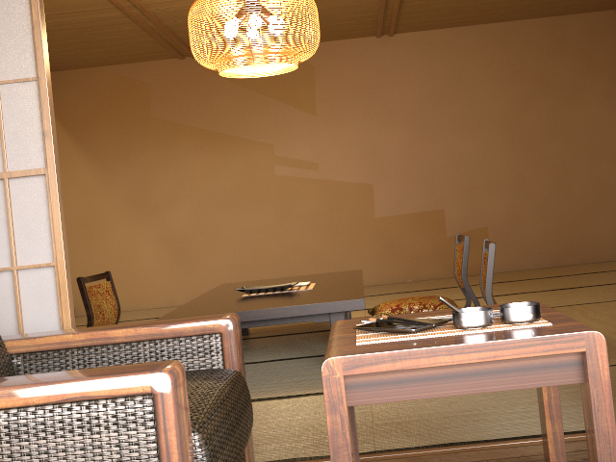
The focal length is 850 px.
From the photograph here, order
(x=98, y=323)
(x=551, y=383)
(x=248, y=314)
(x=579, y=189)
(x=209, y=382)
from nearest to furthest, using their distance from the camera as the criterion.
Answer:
(x=551, y=383)
(x=209, y=382)
(x=248, y=314)
(x=98, y=323)
(x=579, y=189)

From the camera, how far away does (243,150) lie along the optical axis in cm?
863

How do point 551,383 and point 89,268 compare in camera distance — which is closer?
point 551,383

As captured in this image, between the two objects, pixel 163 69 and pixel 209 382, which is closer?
pixel 209 382

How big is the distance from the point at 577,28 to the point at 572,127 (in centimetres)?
100

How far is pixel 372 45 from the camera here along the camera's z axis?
8.53 meters

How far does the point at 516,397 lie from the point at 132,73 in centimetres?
642

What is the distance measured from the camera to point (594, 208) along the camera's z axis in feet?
27.7

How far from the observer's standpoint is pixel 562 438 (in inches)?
81.5

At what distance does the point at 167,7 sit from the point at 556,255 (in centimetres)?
449

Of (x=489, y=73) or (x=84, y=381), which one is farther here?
(x=489, y=73)

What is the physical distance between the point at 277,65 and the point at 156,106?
3443 mm

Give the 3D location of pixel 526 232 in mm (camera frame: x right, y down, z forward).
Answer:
(2194, 14, 8487)

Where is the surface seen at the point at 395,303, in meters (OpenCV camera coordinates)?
(0.55, 0.46, 5.37)

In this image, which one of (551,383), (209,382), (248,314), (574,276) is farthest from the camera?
(574,276)

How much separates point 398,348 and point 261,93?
7.19 meters

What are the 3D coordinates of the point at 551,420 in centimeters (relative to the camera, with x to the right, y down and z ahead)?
(59, 46, 207)

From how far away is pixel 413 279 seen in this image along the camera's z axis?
8562 mm

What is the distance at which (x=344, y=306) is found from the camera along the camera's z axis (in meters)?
4.02

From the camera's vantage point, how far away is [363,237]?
8.58 m

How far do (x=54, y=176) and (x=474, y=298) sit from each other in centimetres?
318

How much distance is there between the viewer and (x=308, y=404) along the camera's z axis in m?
3.53

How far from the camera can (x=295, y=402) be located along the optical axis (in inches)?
142
